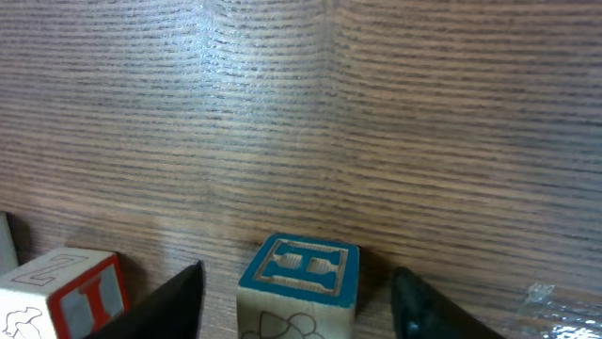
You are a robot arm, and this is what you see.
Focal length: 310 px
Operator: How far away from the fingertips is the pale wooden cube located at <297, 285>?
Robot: 1.8cm.
